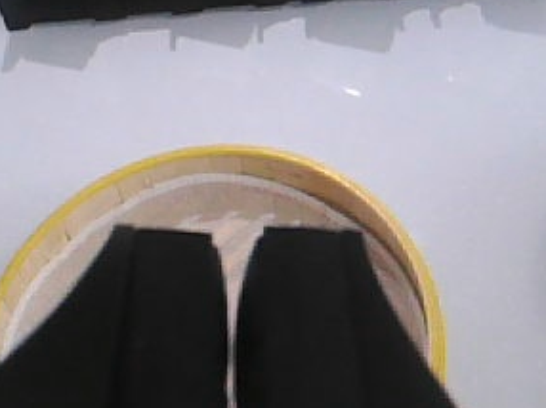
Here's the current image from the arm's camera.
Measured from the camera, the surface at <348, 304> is 10 centimeters away.
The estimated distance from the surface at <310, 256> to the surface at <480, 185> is 46 centimeters.
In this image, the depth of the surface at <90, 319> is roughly 9 centimeters.
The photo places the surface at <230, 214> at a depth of 53 centimeters.
